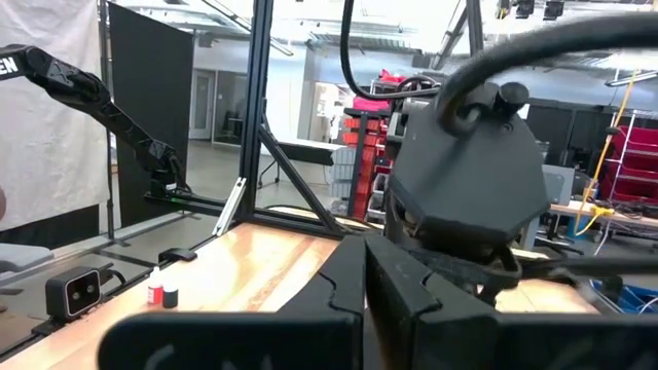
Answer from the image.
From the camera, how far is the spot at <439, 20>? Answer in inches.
Around 174.2 inches.
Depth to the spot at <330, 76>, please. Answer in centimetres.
Around 480.6 centimetres.
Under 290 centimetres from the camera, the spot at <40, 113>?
Yep.
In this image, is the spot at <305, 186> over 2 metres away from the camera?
Nope.
